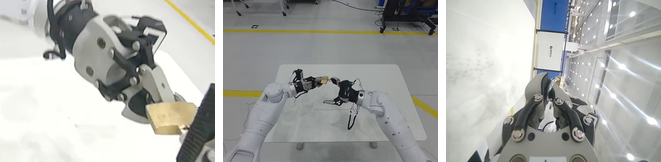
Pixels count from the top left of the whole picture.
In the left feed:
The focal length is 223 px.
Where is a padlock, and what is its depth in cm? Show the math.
Location: (171, 118)
Endpoints: (171, 101), (171, 134)
Size in pixels = 134 - 101 = 33 px
True size ≈ 3.0 cm
Distance from the camera = focal length * true size / size in pixels = 223 * 3.0 / 33 = 20.3 cm
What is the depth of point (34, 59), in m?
0.580
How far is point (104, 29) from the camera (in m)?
0.215
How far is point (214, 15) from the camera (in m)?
2.813
